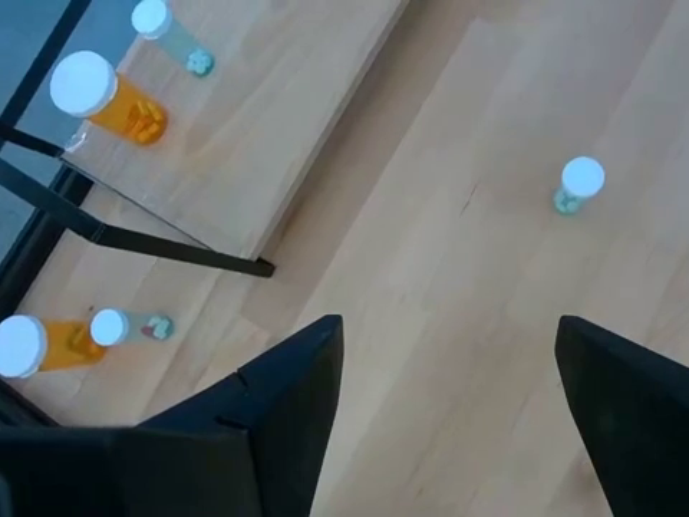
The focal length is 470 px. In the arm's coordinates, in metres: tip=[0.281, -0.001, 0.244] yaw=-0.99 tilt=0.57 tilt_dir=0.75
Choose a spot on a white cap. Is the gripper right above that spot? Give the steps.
White cap: at (17, 349)
Going straight down, the gripper lands at: (457, 357)
Error right in the picture ≈ -0.322 m
Error up in the picture ≈ 0.005 m
Picture right, in the arm's axes = (cos(yaw), sin(yaw)) = (cos(-0.99), sin(-0.99)) = (0.549, -0.836)
Picture up, in the arm's axes = (-sin(yaw), cos(yaw)) = (0.836, 0.549)
Move = error right · picture right + error up · picture up = -0.322 · (0.549, -0.836) + 0.005 · (0.836, 0.549) = (-0.173, 0.272) m
Goal = tip + move = (0.281, -0.001) + (-0.173, 0.272) = (0.108, 0.271) m
Distance to move = √((-0.173)² + 0.272²) = 0.322 m
Lined up (within 0.02 m)? 0.322 ≥ 0.02, so no
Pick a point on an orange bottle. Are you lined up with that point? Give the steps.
Orange bottle: at (94, 94)
Going straight down, the gripper lands at: (457, 357)
Error right in the picture ≈ -0.240 m
Error up in the picture ≈ 0.174 m
Picture right, in the arm's axes = (cos(yaw), sin(yaw)) = (cos(-0.99), sin(-0.99)) = (0.549, -0.836)
Picture up, in the arm's axes = (-sin(yaw), cos(yaw)) = (0.836, 0.549)
Move = error right · picture right + error up · picture up = -0.240 · (0.549, -0.836) + 0.174 · (0.836, 0.549) = (0.014, 0.296) m
Goal = tip + move = (0.281, -0.001) + (0.014, 0.296) = (0.295, 0.295) m
Distance to move = √(0.014² + 0.296²) = 0.296 m
Lined up (within 0.02 m)? 0.296 ≥ 0.02, so no
